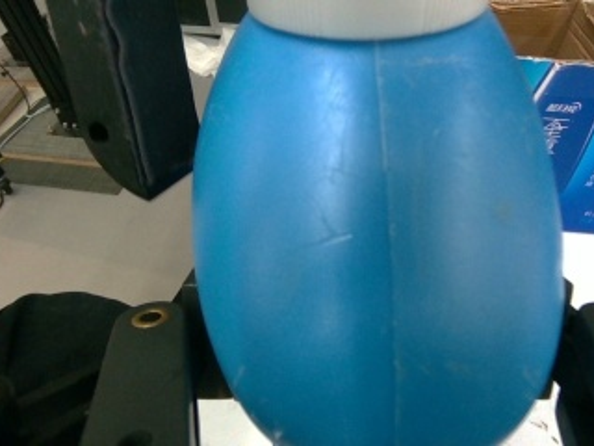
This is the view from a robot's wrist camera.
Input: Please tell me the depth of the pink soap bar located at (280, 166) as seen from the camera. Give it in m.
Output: I can't answer that: there isn't a pink soap bar in the photo.
Input: Pixel (466, 409) — depth, in m?
Output: Approximately 0.06 metres.
